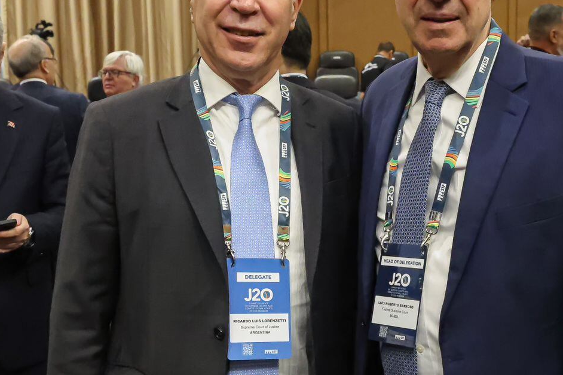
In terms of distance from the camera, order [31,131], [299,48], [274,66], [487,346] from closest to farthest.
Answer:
[487,346], [274,66], [31,131], [299,48]

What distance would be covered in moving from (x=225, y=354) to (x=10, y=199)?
1.31m

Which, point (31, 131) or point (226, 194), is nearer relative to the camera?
point (226, 194)

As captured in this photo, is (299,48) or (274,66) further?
(299,48)

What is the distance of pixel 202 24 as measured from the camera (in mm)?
1558

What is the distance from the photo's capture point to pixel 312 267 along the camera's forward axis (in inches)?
58.8

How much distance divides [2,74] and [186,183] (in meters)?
7.49

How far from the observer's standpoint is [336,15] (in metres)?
10.6

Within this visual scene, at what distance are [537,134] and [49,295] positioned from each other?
1.81 m

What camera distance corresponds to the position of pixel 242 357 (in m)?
1.44

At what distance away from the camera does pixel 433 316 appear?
4.66ft

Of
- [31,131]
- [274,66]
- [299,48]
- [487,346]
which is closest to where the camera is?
[487,346]

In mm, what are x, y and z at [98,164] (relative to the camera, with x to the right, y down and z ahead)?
(-350, -45, 1491)

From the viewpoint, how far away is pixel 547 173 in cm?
134

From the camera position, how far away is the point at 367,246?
153 cm

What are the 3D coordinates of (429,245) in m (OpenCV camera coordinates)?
(0.28, 0.11, 1.44)

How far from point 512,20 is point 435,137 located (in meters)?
9.75

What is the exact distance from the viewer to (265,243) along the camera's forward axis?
1.50 metres

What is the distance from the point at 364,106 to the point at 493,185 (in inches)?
19.7

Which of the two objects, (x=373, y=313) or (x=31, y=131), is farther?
(x=31, y=131)

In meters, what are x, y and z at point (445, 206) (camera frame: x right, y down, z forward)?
(0.32, 0.04, 1.43)

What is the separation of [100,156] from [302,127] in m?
0.41

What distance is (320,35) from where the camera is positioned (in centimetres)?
1062
